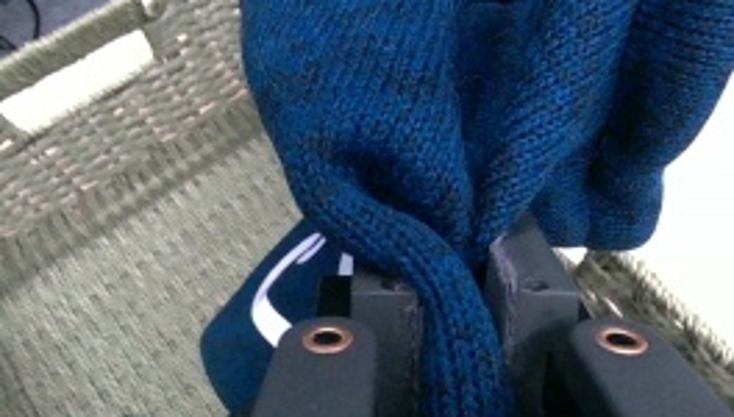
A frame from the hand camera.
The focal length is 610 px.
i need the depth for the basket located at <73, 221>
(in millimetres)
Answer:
In camera coordinates, the basket located at <73, 221> has a depth of 375 mm.
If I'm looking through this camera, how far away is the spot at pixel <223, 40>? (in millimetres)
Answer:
The distance between the lens and the spot at pixel <223, 40> is 356 mm.
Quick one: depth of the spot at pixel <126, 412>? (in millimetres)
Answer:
The spot at pixel <126, 412> appears at a camera distance of 332 mm.
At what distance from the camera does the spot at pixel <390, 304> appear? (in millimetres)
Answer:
The spot at pixel <390, 304> has a depth from the camera of 82 mm.
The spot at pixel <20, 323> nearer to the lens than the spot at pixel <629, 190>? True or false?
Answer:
false
